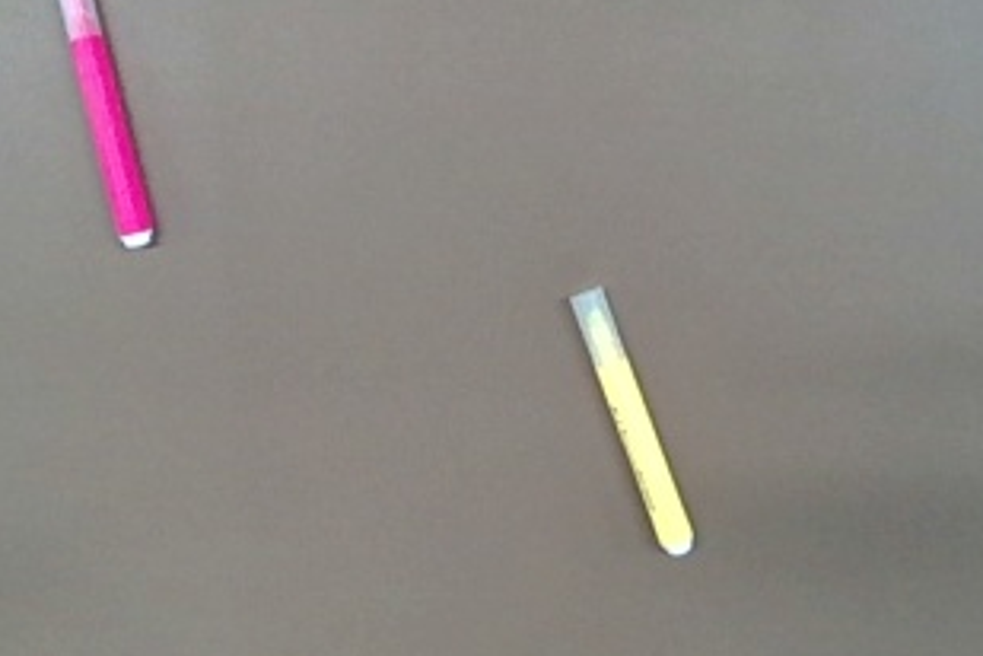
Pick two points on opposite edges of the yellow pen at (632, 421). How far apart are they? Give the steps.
Real span ≈ 13.3 cm
Edge pixels: (584, 289), (682, 555)
Span in the image = √((682 − 584)² + (555 − 289)²) = 283 px
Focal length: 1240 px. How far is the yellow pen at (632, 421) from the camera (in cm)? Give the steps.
Depth = focal length × real span / span in the image = 1240 × 13.3 / 283 = 58.3 cm
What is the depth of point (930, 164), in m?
0.554
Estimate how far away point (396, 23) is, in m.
0.556
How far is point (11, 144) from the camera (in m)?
0.570
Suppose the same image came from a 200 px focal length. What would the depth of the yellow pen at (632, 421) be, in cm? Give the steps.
Depth = focal length × real span / span in the image = 200 × 13.3 / 283 = 9.4 cm
